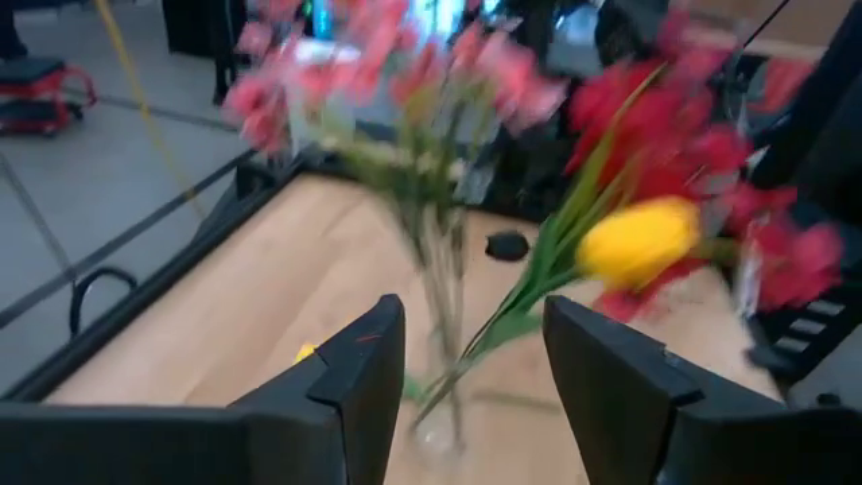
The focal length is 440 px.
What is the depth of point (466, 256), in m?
0.65
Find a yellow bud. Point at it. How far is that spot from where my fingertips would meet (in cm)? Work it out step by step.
Where the fingertips would meet: at (475, 323), depth: about 11.0 cm
Yellow bud: at (644, 236), depth: about 18.1 cm
Forward = object depth - fingertip depth = 18.1 - 11.0 = 7.1 cm
Right of the fingertips: about 7.7 cm
Down from the fingertips: about -2.3 cm
Total distance = sqrt(forward^2 + right^2 + down^2) = sqrt(7.1^2 + 7.7^2 + (-2.3)^2) = 10.7 cm
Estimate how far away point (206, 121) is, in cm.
287.4
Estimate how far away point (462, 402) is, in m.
0.45
